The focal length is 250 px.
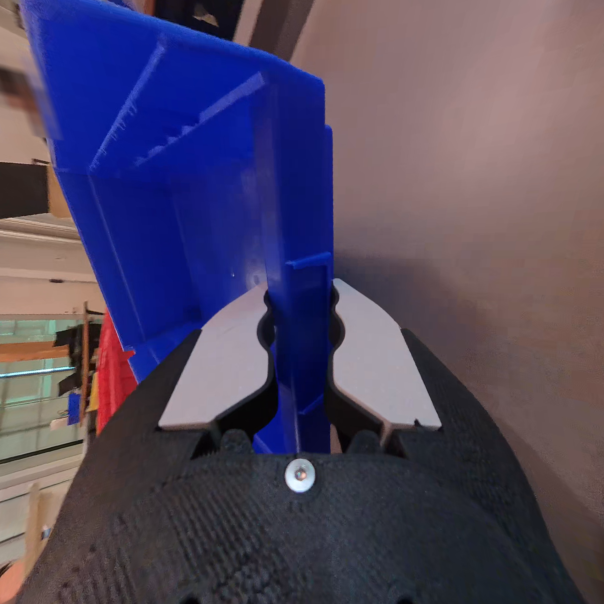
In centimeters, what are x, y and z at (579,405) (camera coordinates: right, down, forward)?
(13.3, 5.0, 12.1)

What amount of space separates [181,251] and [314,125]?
0.254 meters

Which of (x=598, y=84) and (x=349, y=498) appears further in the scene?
(x=598, y=84)

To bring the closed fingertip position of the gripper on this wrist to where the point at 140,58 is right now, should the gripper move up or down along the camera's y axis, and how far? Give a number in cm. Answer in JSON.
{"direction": "up", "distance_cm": 6.8}

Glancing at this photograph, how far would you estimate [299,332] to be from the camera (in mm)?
114

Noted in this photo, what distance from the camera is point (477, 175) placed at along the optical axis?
0.155 m

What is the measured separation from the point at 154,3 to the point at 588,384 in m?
1.775

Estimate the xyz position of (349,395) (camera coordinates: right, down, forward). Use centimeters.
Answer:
(1.3, 2.6, 7.0)

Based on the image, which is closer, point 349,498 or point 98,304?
point 349,498

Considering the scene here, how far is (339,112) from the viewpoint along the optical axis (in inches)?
9.32

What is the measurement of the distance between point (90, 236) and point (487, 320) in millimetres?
352

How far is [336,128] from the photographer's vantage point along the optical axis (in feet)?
0.788

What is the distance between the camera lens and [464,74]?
16.1cm

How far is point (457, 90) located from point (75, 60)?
0.201 m

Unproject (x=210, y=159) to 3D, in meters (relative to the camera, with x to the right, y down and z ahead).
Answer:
(-0.064, -0.099, 0.177)

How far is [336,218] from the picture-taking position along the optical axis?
0.238m

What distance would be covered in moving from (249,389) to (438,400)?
5.2 centimetres

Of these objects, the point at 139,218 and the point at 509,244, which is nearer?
the point at 509,244

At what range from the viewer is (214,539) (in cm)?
4.2

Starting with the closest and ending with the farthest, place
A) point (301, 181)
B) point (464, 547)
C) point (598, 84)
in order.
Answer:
1. point (464, 547)
2. point (301, 181)
3. point (598, 84)

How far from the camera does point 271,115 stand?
8.8cm

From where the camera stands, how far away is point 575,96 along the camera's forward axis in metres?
0.124

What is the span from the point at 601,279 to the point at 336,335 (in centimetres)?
12.8

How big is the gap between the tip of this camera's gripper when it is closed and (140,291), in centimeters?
24.1

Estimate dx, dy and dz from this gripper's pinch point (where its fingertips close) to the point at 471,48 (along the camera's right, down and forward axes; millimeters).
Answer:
(106, -149, 13)

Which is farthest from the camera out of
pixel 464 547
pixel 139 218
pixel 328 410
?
pixel 139 218

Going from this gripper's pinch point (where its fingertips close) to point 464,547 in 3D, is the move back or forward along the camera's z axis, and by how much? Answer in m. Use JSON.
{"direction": "back", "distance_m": 0.103}
